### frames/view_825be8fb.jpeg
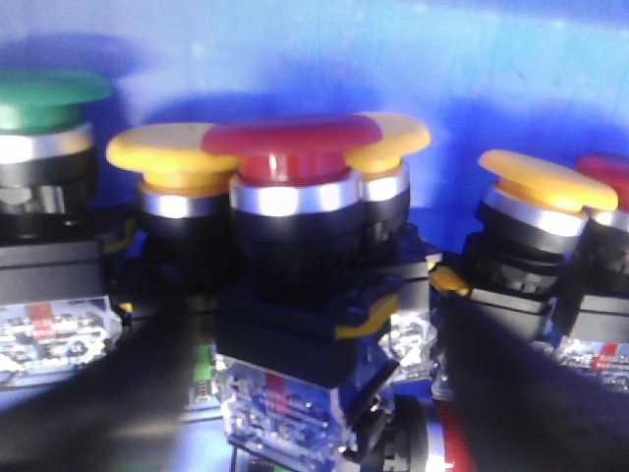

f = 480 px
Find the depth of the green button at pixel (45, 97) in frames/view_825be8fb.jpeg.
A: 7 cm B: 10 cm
B
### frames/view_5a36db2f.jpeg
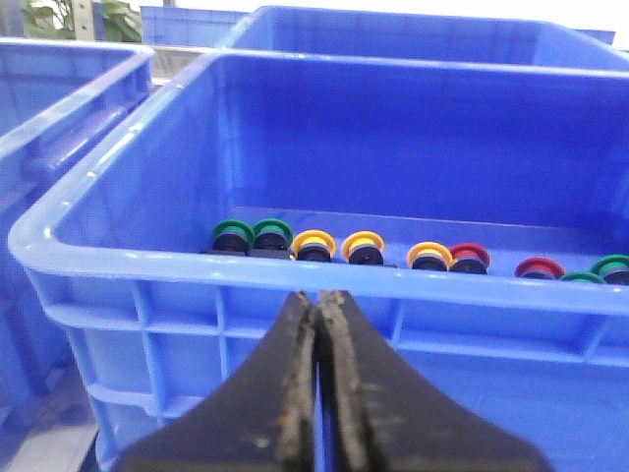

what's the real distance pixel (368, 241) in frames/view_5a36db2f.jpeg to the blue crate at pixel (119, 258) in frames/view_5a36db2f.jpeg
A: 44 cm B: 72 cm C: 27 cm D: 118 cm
C
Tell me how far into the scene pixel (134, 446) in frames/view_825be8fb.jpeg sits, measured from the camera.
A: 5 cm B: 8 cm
B
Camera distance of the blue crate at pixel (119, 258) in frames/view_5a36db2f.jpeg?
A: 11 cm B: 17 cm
B
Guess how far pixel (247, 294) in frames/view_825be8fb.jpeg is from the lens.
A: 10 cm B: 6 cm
A
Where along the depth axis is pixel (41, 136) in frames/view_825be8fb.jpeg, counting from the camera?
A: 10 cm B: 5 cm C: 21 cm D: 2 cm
A
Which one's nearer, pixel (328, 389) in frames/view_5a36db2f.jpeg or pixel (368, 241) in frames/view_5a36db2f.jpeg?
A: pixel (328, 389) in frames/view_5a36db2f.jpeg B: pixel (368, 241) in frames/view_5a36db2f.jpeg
A
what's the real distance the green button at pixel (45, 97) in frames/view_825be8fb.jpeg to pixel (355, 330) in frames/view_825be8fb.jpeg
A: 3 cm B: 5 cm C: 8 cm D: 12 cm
C
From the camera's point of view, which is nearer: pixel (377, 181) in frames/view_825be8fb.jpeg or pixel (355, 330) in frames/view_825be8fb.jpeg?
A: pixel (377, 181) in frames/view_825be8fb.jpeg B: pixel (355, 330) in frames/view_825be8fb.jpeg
B
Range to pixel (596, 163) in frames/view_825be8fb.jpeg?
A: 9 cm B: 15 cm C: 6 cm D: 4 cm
B
